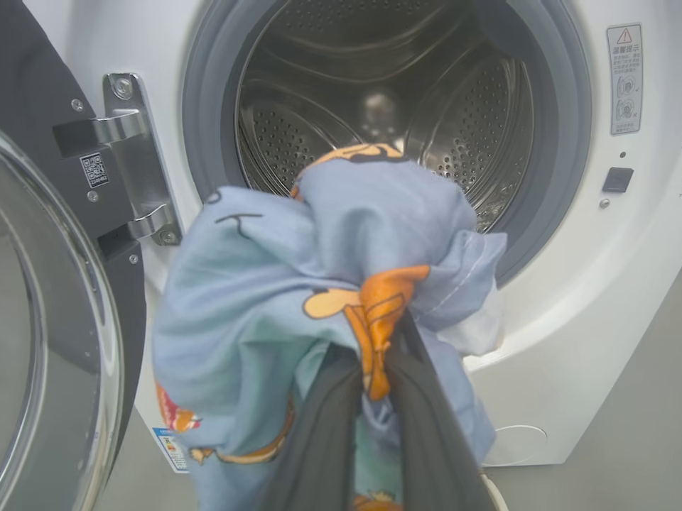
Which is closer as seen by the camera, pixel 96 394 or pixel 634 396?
pixel 96 394

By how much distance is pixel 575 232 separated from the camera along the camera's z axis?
0.301m

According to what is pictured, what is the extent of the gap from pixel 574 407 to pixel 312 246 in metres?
0.478

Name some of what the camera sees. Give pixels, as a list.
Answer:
- washing machine door (8,320)

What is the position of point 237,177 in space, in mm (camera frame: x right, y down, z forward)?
(-91, -68, 318)

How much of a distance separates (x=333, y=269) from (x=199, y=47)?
235 mm

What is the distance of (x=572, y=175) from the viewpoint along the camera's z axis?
0.271 metres

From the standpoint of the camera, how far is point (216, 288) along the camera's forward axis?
0.089 m

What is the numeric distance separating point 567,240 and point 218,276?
1.071ft

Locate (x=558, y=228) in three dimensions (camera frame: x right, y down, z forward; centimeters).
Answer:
(20.1, -2.4, 30.3)

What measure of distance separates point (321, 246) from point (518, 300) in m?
0.325

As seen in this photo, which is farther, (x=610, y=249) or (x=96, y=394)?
(x=610, y=249)

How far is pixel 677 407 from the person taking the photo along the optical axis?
54.2 cm

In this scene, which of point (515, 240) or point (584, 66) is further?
point (515, 240)

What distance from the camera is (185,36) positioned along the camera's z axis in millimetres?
239

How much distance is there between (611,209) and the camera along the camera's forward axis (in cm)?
28.6

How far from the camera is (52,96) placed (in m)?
0.209

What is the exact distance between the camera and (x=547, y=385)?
384 millimetres
